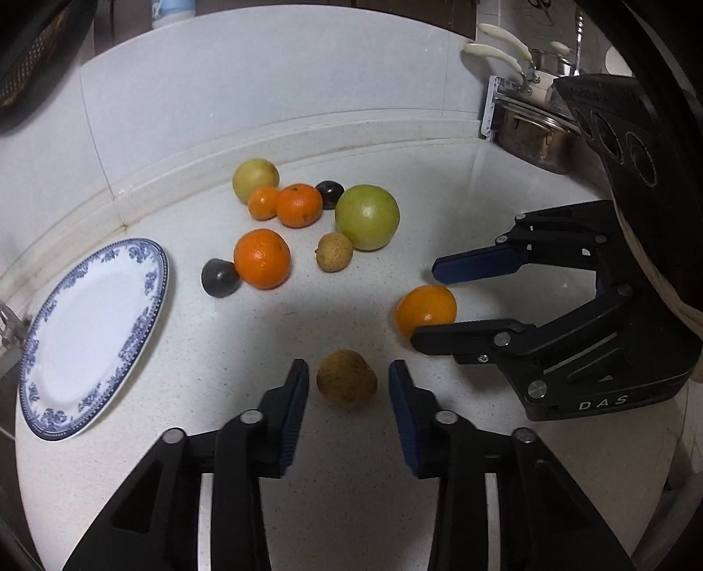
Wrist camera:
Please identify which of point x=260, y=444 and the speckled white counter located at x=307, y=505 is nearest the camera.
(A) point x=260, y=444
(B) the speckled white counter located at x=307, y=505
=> (A) point x=260, y=444
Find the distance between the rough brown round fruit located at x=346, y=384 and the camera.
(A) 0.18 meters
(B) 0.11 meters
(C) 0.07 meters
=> (B) 0.11 meters
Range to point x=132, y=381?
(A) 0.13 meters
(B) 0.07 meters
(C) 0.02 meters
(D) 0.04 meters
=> (A) 0.13 meters
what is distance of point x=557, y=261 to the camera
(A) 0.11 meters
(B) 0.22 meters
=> (A) 0.11 meters
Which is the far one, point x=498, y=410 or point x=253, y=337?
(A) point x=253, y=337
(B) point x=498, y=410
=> (A) point x=253, y=337
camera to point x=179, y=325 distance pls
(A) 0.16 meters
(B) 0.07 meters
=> (A) 0.16 meters
